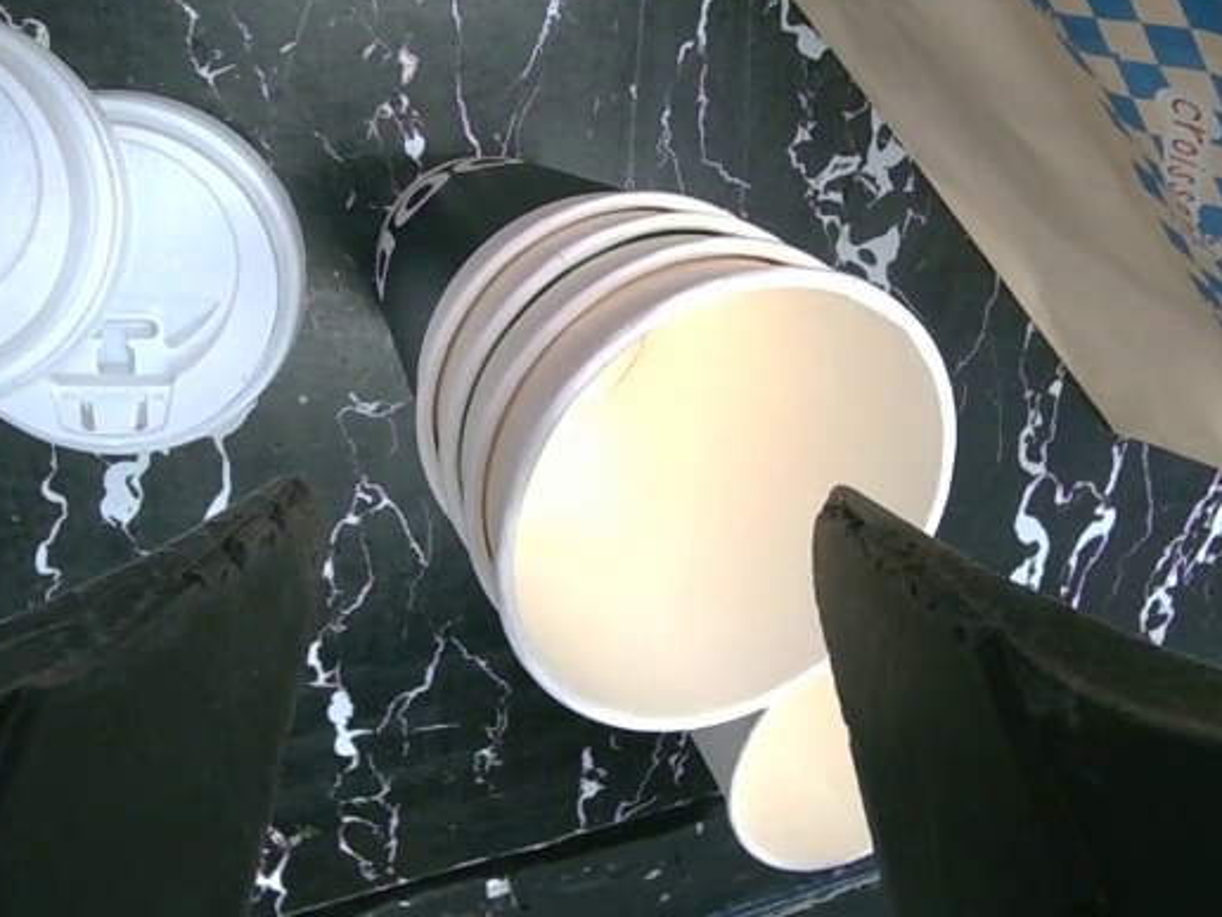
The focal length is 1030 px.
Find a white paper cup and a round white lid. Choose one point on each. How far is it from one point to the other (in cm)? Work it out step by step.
White paper cup: at (685, 486), depth: about 20.1 cm
Round white lid: at (162, 377), depth: about 25.0 cm
Offset in the image plane: about 12.5 cm
Depth offset = 25.0 - 20.1 = 4.9 cm
Total distance = sqrt(offset in the image plane^2 + depth offset^2) = sqrt(12.5^2 + 4.9^2) = 13.4 cm
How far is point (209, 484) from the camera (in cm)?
30.5
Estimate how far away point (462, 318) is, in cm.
19.6
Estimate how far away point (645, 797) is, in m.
0.429
